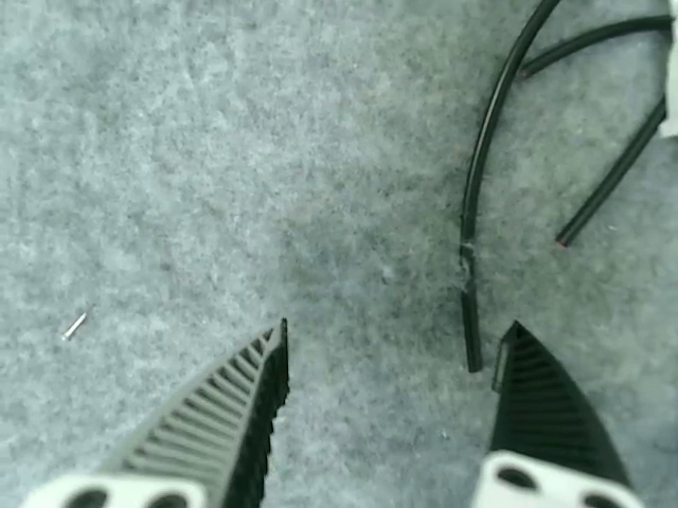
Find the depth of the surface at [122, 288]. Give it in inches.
Roughly 5.2 inches.
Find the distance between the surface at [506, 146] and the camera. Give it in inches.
5.2 inches, roughly.
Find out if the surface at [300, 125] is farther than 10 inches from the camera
No
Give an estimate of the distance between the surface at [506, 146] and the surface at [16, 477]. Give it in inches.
Approximately 6.6 inches.
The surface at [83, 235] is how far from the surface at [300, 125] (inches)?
Estimated: 2.6 inches.
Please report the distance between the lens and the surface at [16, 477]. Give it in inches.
The depth is 5.4 inches.
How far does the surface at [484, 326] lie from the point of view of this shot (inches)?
That's 5.4 inches.
